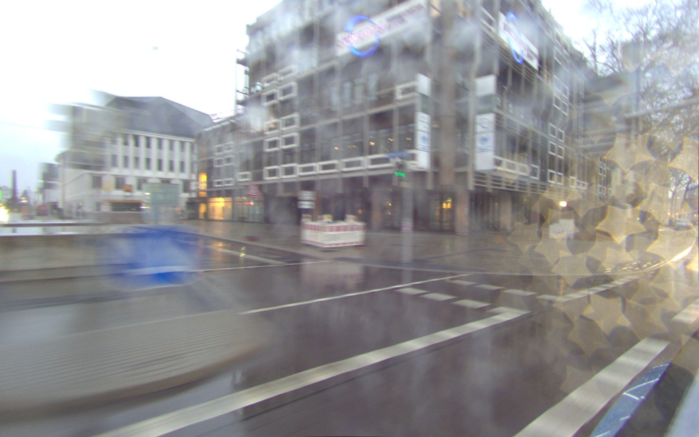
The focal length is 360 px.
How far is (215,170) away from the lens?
4621 cm

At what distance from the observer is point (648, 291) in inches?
303

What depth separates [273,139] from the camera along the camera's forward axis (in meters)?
34.1

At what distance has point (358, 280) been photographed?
1583cm

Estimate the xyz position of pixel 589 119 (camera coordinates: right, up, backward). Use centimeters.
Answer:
(938, 348, -1384)

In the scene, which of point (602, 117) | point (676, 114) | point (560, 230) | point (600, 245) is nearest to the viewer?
point (602, 117)

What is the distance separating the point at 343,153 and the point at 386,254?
1734cm

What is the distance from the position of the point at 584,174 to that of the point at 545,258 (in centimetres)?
3396

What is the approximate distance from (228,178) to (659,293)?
4175 cm

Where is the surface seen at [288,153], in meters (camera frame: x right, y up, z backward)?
(-5.78, 6.01, -37.10)

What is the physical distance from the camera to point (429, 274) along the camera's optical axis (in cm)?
961

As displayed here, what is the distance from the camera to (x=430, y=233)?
80.1 ft

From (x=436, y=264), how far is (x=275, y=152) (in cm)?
2572

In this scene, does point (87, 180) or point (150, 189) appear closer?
point (150, 189)

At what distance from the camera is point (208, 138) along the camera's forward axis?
157 feet

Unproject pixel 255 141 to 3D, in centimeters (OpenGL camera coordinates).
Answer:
(-879, 688, -3534)

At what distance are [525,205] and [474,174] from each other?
71.1 feet

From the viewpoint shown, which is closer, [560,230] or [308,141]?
[560,230]

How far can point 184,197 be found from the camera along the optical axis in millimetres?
60533

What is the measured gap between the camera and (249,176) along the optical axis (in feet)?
116

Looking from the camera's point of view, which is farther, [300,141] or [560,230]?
[300,141]

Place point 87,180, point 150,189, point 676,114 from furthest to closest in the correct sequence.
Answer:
point 87,180, point 150,189, point 676,114

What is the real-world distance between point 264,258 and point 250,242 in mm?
5457
